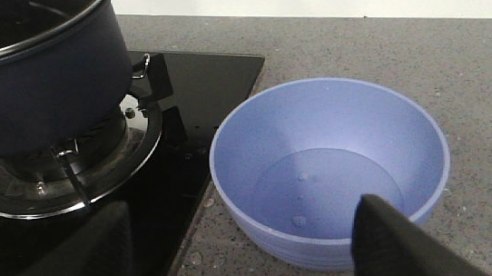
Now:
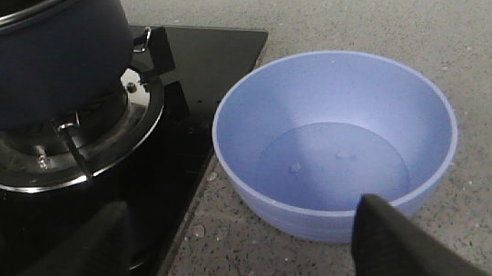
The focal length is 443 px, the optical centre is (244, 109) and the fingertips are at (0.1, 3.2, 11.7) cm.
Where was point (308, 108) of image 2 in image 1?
[303, 134]
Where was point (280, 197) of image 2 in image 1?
[276, 225]
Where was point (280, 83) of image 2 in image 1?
[276, 110]
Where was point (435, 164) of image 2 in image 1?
[429, 190]
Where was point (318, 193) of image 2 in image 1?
[314, 221]
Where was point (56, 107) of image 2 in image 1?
[56, 134]
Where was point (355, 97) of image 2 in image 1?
[349, 123]
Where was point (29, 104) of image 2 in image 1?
[29, 132]
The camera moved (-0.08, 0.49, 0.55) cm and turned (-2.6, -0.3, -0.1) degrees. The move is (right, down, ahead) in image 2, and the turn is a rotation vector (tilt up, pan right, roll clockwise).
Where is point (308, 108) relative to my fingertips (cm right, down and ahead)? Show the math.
Same point in image 1: (303, 134)
Lens distortion: small
Corrected for the turn = (303, 134) rotated by (2.6, 0.3, 0.1) degrees = (305, 114)
Shift in y = 114 - 108 = 6 px, too small to triangulate
Depth ≈ 35.4 cm
Right of the camera = (x - centre x) * depth / focal length = (308 - 244) * 35.4 / 443 = 5.1 cm
Down from the camera = (y - centre y) * depth / focal length = (108 - 109) * 35.4 / 443 = -0.1 cm
Offset = (right, down, depth) - fingertips = (5.1, -0.1, 35.4) - (0.1, 3.2, 11.7) = (5.0, -3.3, 23.7) cm
Between the fingers? no
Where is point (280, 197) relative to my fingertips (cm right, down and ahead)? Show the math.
Same point in image 1: (276, 225)
Lens distortion: small
Corrected for the turn = (276, 225) rotated by (2.6, 0.3, 0.1) degrees = (278, 204)
Shift in y = 204 - 197 = 7 px, too small to triangulate
Depth ≈ 31.3 cm
Right of the camera = (x - centre x) * depth / focal length = (280 - 244) * 31.3 / 443 = 2.5 cm
Down from the camera = (y - centre y) * depth / focal length = (197 - 109) * 31.3 / 443 = 6.2 cm
Offset = (right, down, depth) - fingertips = (2.5, 6.2, 31.3) - (0.1, 3.2, 11.7) = (2.4, 3.0, 19.6) cm
Between the fingers? no
